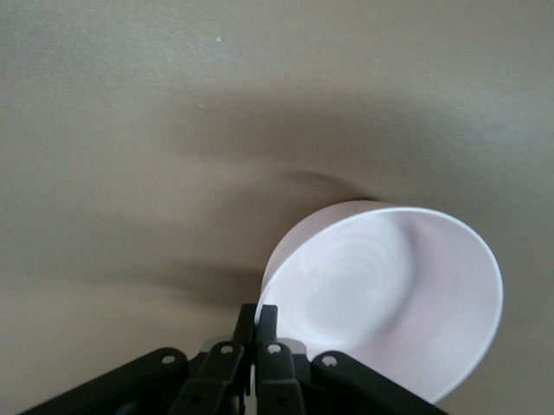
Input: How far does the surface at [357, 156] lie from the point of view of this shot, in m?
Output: 0.176
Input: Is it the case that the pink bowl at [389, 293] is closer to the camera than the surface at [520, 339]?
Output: yes
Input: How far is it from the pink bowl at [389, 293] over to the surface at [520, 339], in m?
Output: 0.110
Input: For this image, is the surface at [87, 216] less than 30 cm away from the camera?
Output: yes
